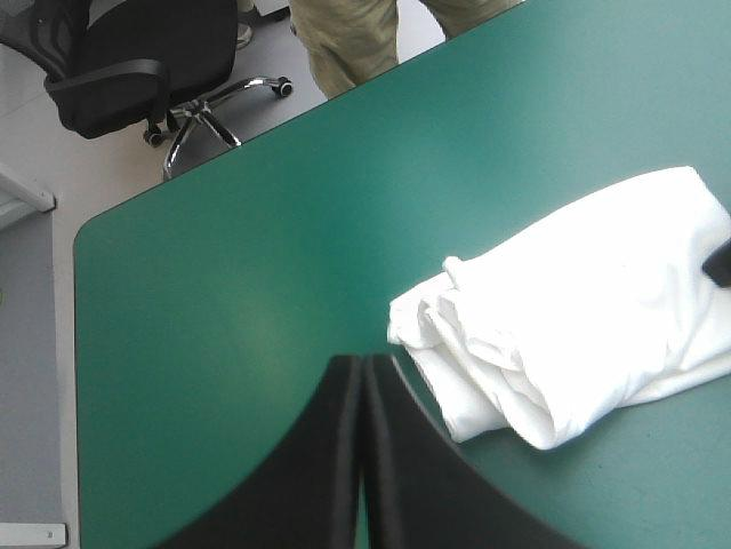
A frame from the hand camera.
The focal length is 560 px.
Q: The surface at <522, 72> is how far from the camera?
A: 23.0 inches.
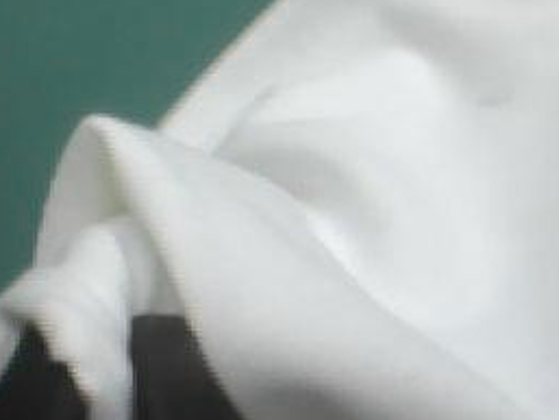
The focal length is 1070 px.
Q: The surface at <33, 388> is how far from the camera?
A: 3.8 inches.
